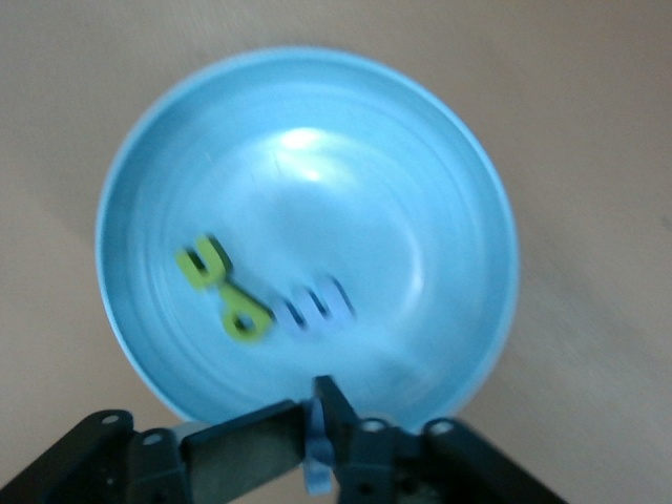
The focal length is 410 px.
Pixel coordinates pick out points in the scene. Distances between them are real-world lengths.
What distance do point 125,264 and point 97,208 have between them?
40 millimetres

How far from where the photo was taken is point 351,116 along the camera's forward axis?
190mm

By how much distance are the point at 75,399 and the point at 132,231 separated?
0.12 metres

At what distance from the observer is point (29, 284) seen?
233 mm

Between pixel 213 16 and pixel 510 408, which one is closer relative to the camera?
pixel 213 16

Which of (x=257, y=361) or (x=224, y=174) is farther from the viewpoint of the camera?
(x=257, y=361)

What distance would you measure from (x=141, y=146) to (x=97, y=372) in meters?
0.14

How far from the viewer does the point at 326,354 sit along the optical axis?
0.22 m

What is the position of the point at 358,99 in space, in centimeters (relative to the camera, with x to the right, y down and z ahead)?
(0.9, -7.2, 18.6)

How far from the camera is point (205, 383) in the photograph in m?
0.22

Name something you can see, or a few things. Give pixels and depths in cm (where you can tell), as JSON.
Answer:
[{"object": "small blue letter", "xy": [320, 462]}, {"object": "blue plate", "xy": [420, 210], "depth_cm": 20.0}]

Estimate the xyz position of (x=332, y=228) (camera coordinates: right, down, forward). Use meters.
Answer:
(-0.004, -0.014, 0.208)

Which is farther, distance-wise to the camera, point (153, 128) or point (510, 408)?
point (510, 408)

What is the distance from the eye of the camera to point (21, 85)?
20.9 cm

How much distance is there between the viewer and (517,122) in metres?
0.20

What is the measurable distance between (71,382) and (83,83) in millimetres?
173

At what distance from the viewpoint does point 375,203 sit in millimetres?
203

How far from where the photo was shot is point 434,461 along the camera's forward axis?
0.10 metres
